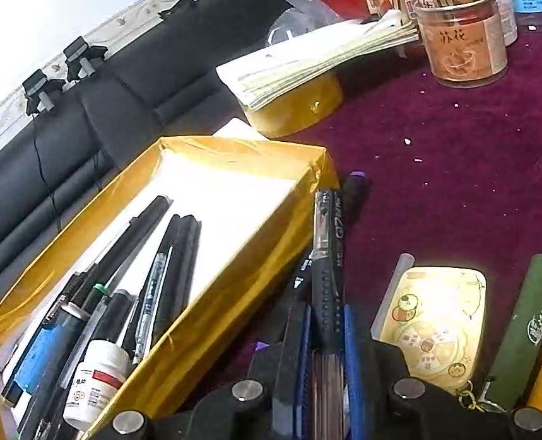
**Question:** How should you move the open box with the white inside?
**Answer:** Keep it level and move it slowly so the loose items inside don't spill out.

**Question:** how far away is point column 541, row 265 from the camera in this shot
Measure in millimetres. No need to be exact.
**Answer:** About 149 millimetres.

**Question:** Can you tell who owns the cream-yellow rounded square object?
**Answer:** No, I can't tell who owns it.

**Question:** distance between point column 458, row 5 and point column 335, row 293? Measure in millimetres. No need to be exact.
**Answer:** About 283 millimetres.

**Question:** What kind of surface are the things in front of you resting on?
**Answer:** They are on a dark maroon surface that looks like cloth.

